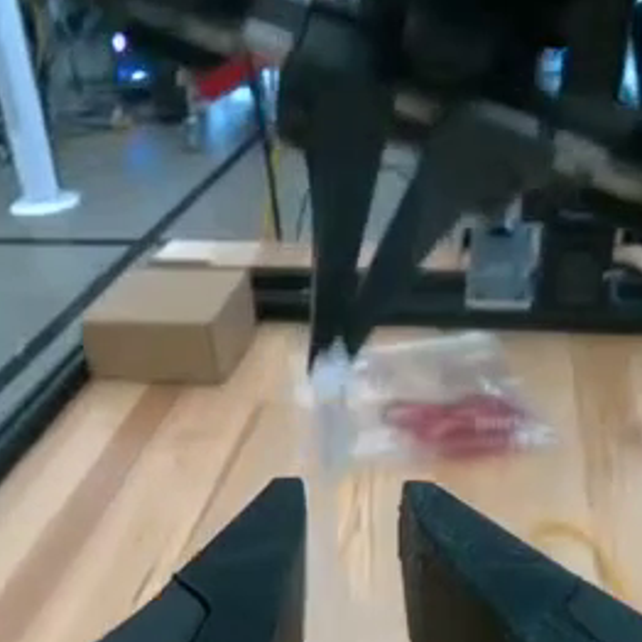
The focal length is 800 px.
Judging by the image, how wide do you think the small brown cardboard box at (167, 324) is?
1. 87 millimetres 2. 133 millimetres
2.
